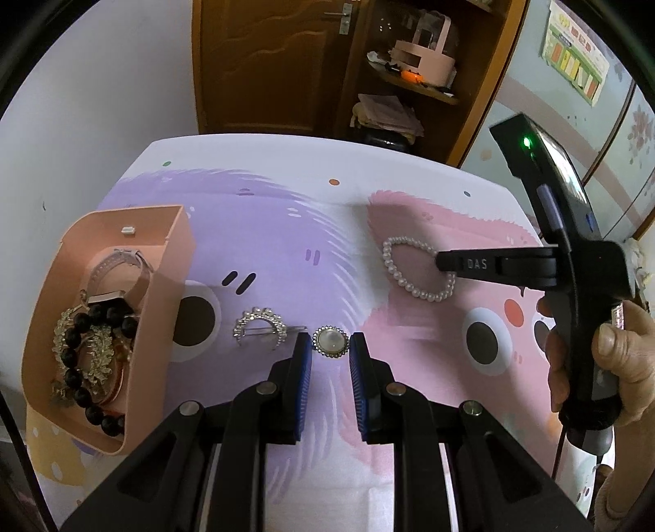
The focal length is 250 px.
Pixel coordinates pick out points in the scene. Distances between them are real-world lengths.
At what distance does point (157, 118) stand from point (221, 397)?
1.277m

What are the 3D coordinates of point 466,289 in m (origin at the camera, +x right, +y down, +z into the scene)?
(0.141, 0.011, 0.226)

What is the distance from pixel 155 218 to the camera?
168 mm

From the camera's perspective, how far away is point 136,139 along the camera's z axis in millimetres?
709

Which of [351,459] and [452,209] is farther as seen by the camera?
[452,209]

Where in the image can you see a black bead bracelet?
(82,360)

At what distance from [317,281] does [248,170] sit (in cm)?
17.2

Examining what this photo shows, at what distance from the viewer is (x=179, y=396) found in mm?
137

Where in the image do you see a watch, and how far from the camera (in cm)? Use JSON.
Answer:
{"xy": [118, 266], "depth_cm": 17.4}

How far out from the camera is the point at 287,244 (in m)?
0.220

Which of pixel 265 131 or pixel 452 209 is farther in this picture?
pixel 265 131

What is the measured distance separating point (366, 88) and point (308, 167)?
1.199 m

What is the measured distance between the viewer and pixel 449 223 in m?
0.278

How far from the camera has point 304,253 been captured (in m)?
0.217

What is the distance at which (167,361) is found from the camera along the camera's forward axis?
0.145 m

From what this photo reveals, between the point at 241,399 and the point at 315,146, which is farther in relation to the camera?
the point at 315,146

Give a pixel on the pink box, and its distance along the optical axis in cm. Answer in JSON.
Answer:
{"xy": [172, 262], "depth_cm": 15.5}

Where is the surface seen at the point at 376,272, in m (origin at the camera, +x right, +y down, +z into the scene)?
(0.044, -0.005, 0.218)

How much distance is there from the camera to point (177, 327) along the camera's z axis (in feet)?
0.534

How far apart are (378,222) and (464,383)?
17.7 centimetres
